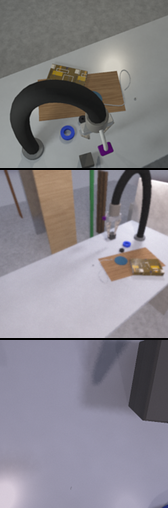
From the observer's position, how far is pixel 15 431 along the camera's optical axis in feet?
0.625

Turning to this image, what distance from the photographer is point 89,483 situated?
20.4 cm

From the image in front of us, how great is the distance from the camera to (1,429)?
19.0cm

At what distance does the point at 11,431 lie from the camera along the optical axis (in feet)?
0.625

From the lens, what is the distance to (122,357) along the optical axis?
0.174m

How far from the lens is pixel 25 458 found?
197mm

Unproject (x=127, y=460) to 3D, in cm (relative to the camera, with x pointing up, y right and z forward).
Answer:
(-3.2, 3.9, 19.8)

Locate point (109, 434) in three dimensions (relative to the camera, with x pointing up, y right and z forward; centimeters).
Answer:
(-0.9, 2.2, 19.1)

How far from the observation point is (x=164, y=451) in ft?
0.641

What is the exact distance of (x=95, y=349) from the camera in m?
0.173

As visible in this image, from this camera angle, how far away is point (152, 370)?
13.0cm
